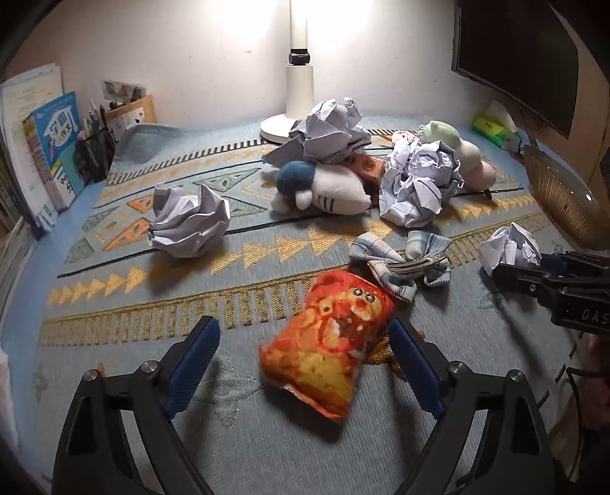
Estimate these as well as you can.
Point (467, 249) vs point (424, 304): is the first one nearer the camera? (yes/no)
No.
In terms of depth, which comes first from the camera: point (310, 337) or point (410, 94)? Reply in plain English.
Point (310, 337) is closest.
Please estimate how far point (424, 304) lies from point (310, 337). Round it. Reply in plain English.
About 0.09 m.
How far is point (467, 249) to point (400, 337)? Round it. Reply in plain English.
roughly 0.14 m
